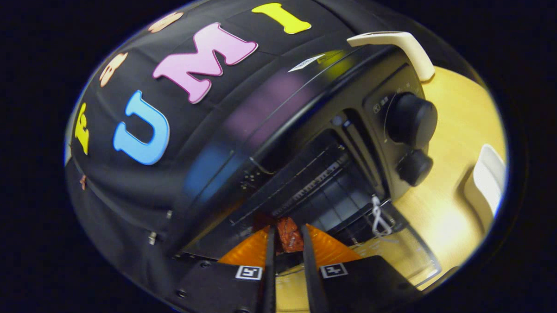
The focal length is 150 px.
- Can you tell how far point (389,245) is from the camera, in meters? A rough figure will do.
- 0.12 m.
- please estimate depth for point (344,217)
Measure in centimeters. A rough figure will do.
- 19 cm.
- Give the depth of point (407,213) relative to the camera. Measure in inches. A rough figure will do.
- 5 in.
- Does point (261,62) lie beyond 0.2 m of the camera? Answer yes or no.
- Yes.
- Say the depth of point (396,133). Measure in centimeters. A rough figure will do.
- 7 cm.
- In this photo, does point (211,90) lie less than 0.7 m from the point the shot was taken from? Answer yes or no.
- Yes.
